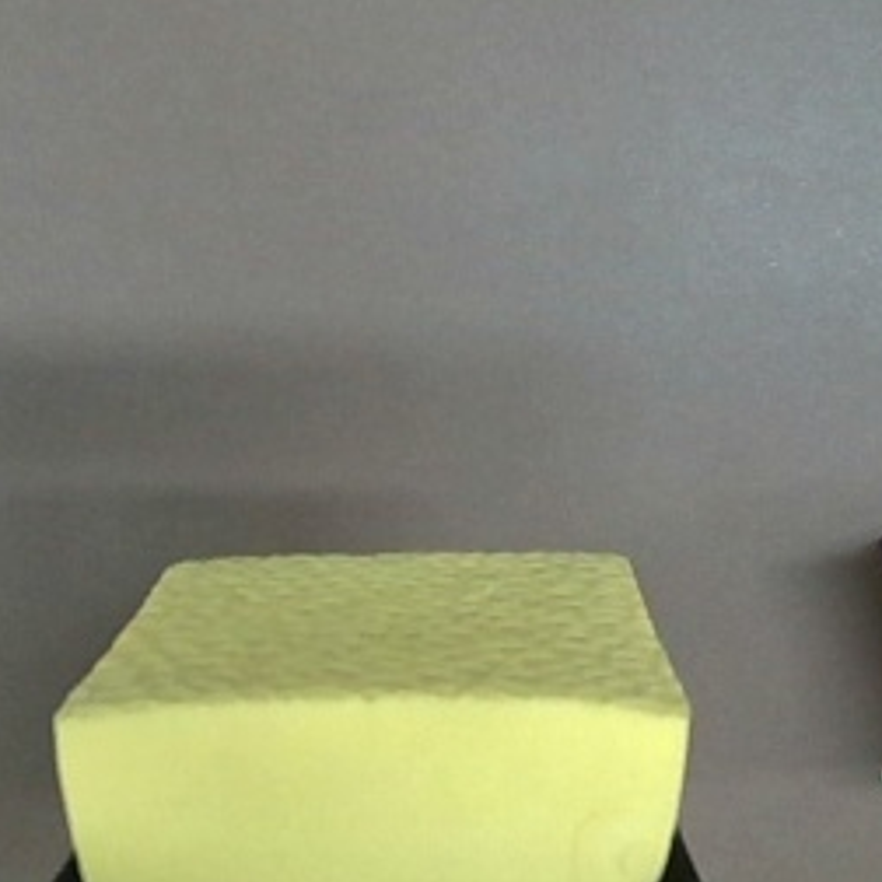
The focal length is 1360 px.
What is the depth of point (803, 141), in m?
0.332
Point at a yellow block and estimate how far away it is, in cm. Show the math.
Location: (376, 789)
Edges: (78, 861), (663, 861)
Apparent size = 663 - 78 = 585 px
True size: about 5.4 cm
Depth = focal length * true size / apparent size = 1360 * 5.4 / 585 = 12.6 cm
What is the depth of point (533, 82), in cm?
33.3
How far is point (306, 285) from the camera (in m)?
0.335
